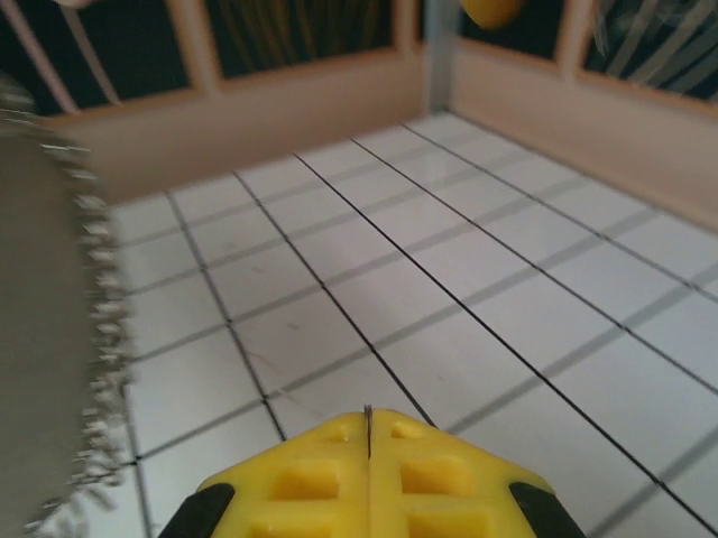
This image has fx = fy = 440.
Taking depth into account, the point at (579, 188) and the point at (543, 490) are 59.1 cm apart.
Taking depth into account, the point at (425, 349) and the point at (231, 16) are 54.7 cm apart.
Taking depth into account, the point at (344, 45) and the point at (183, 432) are 63.8 cm apart.
